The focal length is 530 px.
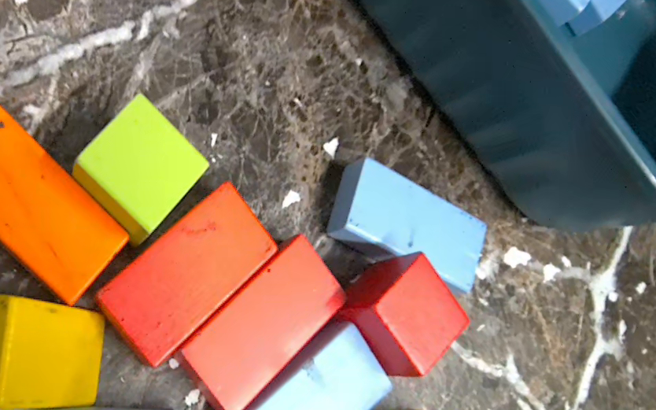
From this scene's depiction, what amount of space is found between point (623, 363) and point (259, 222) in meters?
0.20

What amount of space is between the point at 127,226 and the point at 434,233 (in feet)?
0.39

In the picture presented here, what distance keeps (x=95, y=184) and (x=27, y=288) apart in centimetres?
4.2

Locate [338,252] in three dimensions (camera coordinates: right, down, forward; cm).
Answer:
(0.3, 1.8, 21.6)

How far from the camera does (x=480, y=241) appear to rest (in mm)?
232

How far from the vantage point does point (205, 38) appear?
0.21m

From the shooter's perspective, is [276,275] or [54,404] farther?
[276,275]

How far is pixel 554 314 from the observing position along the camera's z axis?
0.872ft

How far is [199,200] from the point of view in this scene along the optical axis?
191 mm

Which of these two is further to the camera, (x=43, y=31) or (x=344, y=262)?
(x=344, y=262)

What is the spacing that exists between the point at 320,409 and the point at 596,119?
12.4cm

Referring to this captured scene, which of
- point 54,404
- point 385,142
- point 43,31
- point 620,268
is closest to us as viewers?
point 54,404

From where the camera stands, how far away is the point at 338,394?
186 mm

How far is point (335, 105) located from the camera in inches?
9.03

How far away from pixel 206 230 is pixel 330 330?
0.192 ft

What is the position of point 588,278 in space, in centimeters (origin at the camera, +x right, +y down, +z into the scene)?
(11.8, 3.5, 28.1)

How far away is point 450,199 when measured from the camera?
0.25 meters

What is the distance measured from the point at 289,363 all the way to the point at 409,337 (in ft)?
0.14

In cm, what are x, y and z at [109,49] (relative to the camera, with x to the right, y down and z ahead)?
(-7.8, -5.2, 18.6)

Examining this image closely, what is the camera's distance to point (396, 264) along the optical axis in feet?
0.67

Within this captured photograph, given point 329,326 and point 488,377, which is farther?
point 488,377

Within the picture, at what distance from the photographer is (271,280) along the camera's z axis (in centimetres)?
18.2

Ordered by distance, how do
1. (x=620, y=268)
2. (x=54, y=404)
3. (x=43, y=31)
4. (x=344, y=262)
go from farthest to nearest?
1. (x=620, y=268)
2. (x=344, y=262)
3. (x=43, y=31)
4. (x=54, y=404)
